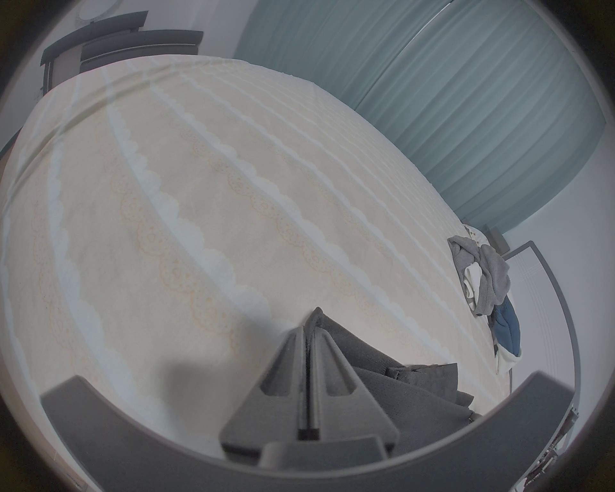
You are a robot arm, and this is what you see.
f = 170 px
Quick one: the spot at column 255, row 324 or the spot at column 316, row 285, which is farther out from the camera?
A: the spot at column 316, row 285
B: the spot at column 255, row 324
A
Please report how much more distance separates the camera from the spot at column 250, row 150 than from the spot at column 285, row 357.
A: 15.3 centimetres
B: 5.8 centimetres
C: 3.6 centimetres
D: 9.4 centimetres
D
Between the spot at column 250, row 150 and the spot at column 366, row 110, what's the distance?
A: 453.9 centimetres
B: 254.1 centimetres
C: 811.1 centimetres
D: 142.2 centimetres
D
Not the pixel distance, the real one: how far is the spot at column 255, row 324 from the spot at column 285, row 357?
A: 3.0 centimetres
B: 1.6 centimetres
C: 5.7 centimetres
A
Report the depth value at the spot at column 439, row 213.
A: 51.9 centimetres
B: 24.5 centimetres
A
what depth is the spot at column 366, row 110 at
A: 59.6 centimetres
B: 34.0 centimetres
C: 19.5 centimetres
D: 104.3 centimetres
D
